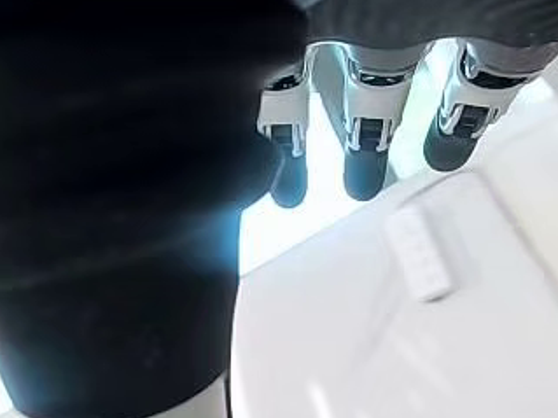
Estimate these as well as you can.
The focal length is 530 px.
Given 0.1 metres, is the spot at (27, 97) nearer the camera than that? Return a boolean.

true

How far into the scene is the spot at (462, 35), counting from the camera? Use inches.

3.8 inches

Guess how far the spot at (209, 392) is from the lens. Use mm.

66 millimetres

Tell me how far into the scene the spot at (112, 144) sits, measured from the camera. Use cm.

4.9 centimetres

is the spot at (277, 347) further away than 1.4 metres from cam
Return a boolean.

false

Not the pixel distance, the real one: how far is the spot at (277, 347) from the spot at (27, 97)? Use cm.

86.3 centimetres

